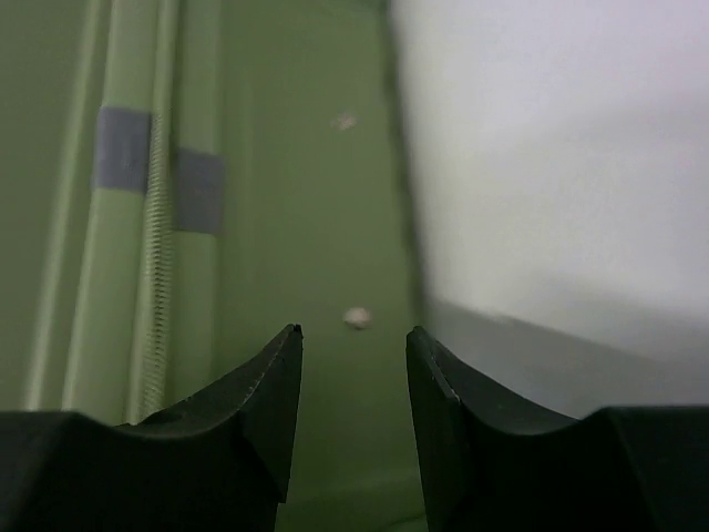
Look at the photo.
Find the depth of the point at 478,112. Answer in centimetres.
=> 19.5 cm.
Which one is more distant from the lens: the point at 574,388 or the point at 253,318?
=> The point at 253,318 is deeper.
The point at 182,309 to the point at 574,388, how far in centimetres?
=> Best guess: 13.5 cm.
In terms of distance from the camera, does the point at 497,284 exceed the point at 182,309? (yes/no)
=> Yes.
